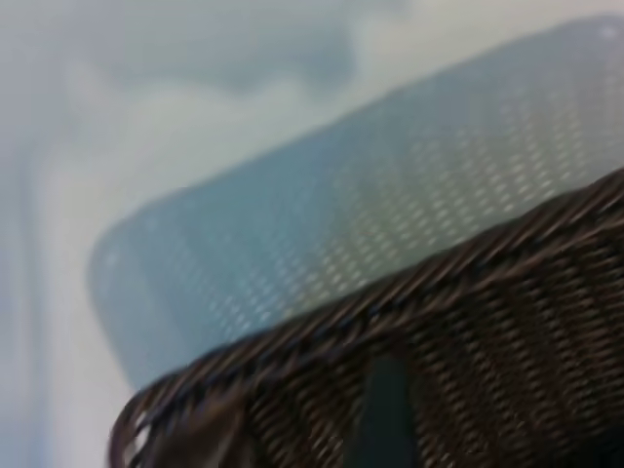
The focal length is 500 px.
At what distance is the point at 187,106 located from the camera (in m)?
0.19

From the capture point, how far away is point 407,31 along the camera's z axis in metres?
0.19

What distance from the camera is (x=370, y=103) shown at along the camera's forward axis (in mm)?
189

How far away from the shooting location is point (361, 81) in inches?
7.39

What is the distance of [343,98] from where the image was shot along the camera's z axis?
0.19 meters
